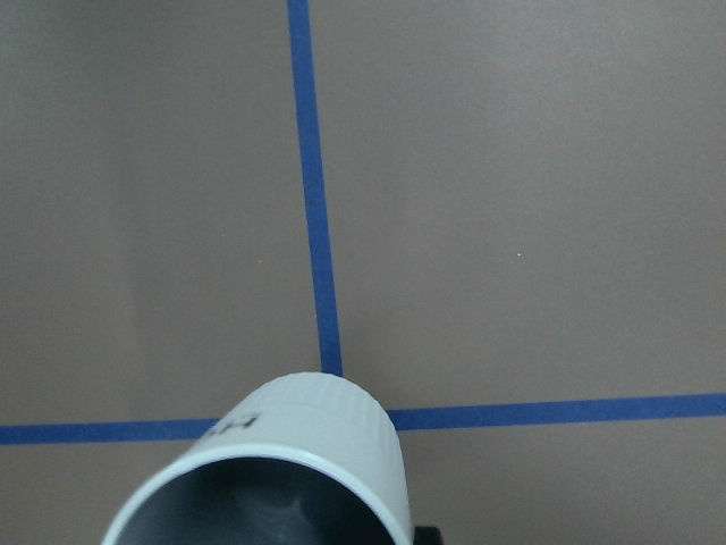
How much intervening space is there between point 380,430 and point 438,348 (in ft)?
0.313

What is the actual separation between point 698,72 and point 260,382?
24.5 centimetres

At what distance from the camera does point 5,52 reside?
264 mm

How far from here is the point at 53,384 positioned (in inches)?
10.42

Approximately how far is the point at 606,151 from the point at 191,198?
195 millimetres

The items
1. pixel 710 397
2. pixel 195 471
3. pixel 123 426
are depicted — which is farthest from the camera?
pixel 123 426

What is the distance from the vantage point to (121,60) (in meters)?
0.257

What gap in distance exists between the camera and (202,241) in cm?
25.5

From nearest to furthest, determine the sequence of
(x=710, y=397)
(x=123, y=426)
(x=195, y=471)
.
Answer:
(x=195, y=471) < (x=710, y=397) < (x=123, y=426)

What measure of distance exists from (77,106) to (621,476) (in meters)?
0.314

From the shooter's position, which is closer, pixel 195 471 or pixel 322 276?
pixel 195 471

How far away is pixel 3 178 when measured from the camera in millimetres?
265

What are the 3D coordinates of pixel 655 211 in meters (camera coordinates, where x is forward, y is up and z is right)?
(0.234, 0.026, 0.130)

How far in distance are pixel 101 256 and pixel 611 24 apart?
26.4 cm

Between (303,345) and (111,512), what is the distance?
0.428 ft

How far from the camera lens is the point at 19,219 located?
0.265 metres

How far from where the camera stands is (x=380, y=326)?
9.76 inches

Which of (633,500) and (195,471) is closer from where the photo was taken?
(195,471)

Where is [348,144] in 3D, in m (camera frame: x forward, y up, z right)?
(0.247, 0.059, -0.007)

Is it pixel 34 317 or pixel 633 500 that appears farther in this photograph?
pixel 34 317

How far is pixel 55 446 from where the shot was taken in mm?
265

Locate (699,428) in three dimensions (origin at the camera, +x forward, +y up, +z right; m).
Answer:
(0.234, -0.071, 0.150)

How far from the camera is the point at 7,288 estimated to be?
0.266m
